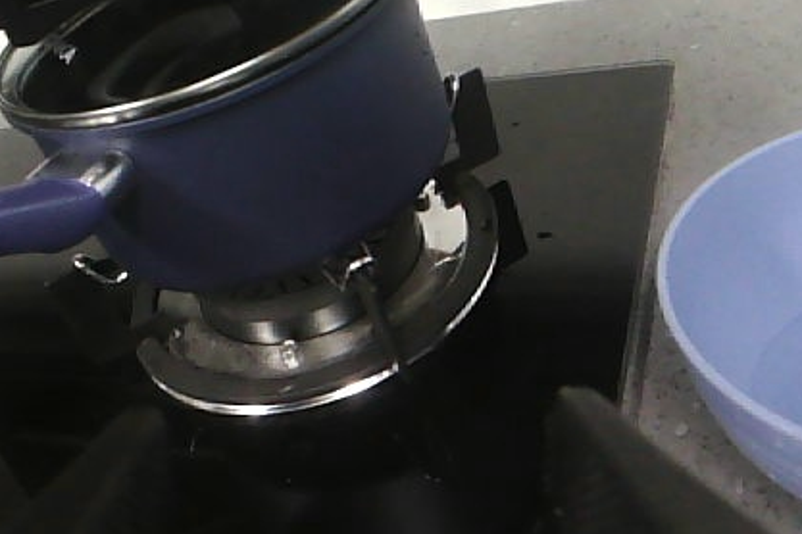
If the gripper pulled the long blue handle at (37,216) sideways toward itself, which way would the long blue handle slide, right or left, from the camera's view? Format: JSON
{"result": "right"}
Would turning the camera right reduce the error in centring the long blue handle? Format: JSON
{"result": "no"}
